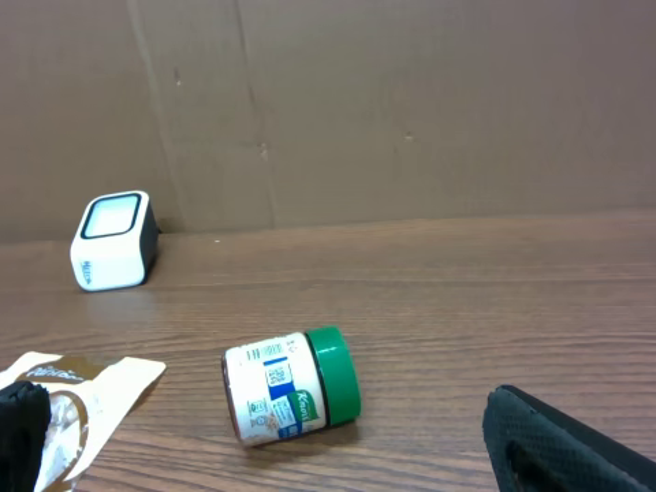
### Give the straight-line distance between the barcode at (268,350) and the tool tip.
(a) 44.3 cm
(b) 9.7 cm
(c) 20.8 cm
(c)

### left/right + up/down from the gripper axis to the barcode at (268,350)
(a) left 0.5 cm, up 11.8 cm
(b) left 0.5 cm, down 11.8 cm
(b)

